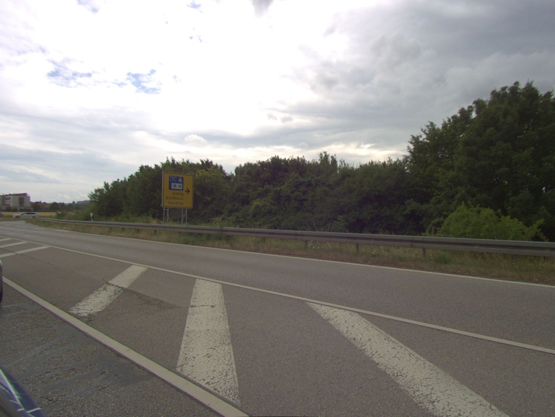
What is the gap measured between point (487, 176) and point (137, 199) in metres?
28.0

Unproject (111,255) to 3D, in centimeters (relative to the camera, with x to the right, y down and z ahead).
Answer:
(-559, 154, 1171)

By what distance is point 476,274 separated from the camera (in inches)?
297

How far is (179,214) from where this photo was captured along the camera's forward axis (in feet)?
103

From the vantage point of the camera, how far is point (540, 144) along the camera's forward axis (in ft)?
52.2

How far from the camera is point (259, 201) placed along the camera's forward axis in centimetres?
2635

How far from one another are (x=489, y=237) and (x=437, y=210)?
1011 cm

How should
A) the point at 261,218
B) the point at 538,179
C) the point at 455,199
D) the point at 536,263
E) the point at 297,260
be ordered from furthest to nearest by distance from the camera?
the point at 261,218 → the point at 455,199 → the point at 538,179 → the point at 297,260 → the point at 536,263

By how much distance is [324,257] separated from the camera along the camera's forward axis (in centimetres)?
1027

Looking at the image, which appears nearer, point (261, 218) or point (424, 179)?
point (424, 179)

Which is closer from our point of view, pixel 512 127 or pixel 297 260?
pixel 297 260

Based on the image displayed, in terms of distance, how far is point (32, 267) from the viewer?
369 inches

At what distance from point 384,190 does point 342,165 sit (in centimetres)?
697

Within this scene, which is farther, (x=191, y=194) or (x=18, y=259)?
(x=191, y=194)

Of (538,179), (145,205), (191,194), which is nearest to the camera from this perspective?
(538,179)

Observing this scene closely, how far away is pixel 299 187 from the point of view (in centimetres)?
2630

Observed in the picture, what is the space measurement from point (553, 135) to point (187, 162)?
3141 cm

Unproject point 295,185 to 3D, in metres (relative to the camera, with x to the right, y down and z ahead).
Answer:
(1.41, -1.72, 26.99)

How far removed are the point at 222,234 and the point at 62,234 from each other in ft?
50.9

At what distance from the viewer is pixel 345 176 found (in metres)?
24.3

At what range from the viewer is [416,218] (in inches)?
847

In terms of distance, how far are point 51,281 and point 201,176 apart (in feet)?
81.3

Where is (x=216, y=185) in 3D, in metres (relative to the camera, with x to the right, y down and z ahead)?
(-5.66, -2.11, 32.42)
